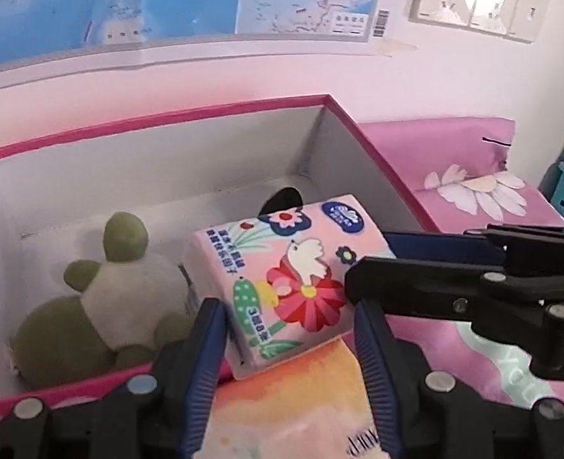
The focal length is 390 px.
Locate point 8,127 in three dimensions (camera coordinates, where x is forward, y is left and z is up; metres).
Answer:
(0.244, 0.216, 0.077)

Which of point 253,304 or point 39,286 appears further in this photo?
point 39,286

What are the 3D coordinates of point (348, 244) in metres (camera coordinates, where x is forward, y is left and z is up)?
(0.136, -0.023, -0.005)

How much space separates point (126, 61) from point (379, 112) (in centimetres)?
26.9

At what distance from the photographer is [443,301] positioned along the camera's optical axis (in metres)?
0.107

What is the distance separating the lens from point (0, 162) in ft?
0.708

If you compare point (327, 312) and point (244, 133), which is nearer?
point (327, 312)

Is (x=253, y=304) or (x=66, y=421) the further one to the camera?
(x=253, y=304)

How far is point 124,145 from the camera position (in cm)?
26.3

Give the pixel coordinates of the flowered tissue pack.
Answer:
[286,282]

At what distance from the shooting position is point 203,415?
8.0 centimetres

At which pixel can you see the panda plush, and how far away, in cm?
(102, 301), 19.9 cm

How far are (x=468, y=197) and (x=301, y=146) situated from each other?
0.226 meters

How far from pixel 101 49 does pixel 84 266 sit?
15.5 centimetres

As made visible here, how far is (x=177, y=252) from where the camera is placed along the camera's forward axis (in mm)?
302

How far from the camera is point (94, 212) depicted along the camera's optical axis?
0.977ft

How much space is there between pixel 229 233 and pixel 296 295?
29 mm

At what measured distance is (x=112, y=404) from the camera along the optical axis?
0.067 meters

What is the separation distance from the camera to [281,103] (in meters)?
0.299
